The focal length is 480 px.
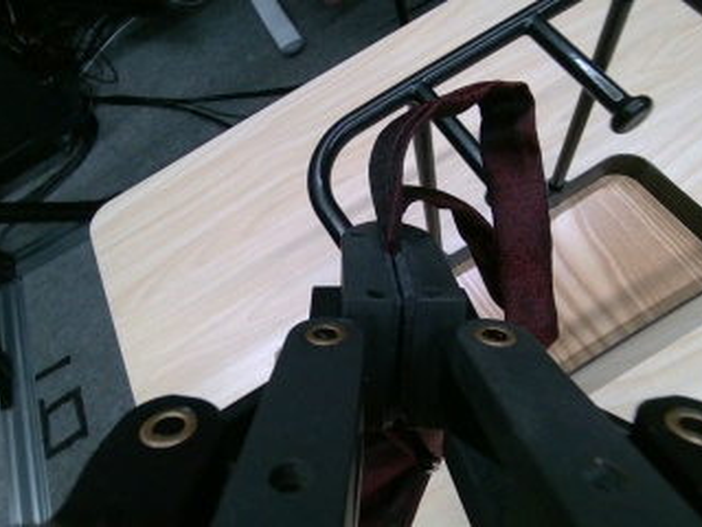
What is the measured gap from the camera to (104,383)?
1080 millimetres

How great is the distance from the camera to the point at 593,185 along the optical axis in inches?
12.67

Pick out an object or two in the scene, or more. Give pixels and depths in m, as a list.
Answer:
- thin strap (516,185): 0.124 m

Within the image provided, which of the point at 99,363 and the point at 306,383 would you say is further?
the point at 99,363

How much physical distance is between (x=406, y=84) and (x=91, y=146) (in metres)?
1.496

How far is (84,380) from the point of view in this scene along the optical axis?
1094mm

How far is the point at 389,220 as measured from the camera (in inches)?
4.18

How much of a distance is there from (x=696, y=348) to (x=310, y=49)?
50.62 inches

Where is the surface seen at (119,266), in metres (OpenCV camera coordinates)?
(-0.199, 0.003, 0.407)

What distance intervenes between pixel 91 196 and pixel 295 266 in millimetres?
1185

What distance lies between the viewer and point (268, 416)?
0.059 meters

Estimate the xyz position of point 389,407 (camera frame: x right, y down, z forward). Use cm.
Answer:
(0.7, 2.7, 9.0)

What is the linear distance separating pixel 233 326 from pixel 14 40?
4.950ft

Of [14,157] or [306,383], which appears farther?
[14,157]

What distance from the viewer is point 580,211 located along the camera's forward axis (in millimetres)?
316

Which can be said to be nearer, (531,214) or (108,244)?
(531,214)

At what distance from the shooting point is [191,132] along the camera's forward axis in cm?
132.1

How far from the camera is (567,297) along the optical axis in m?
0.297
